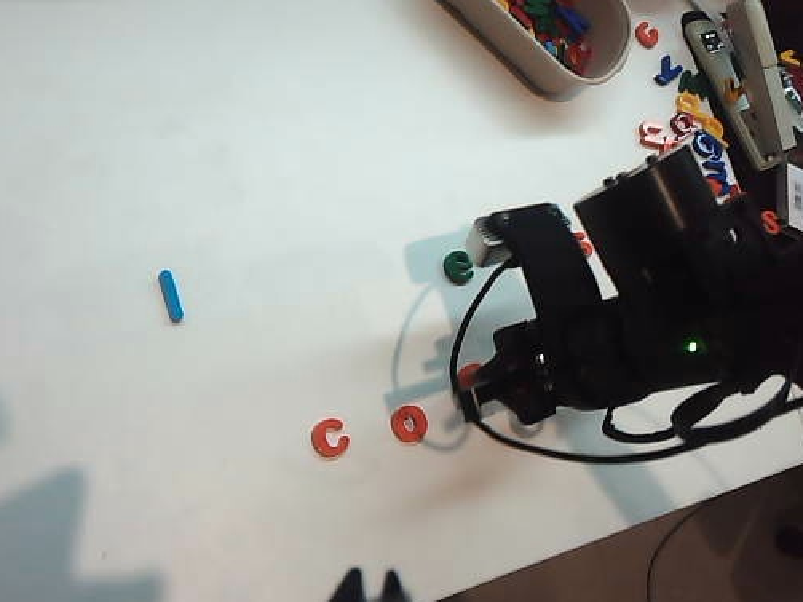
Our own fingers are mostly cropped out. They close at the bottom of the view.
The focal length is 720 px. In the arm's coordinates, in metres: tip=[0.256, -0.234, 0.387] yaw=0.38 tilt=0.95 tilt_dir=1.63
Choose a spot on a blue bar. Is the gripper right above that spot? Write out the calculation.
Blue bar: pixel (166, 281)
Where the gripper would land: (154, 588)
Offset right in the image ~ -0.022 m
Offset up in the image ~ 0.171 m
Image right, in the arm's axes = (cos(yaw), sin(yaw)) = (cos(0.38), sin(0.38)) = (0.929, 0.371)
Image up, in the arm's axes = (-sin(yaw), cos(yaw)) = (-0.371, 0.929)
Move = offset right * image right + offset up * image up = -0.022 * (0.929, 0.371) + 0.171 * (-0.371, 0.929) = (-0.084, 0.151) m
New position = tip + move = (0.256, -0.234) + (-0.084, 0.151) = (0.172, -0.083) m
Length of the move = sqrt((-0.084)**2 + 0.151**2) = 0.173 m
Lined up (within 0.02 m)? 0.173 >= 0.02, so no
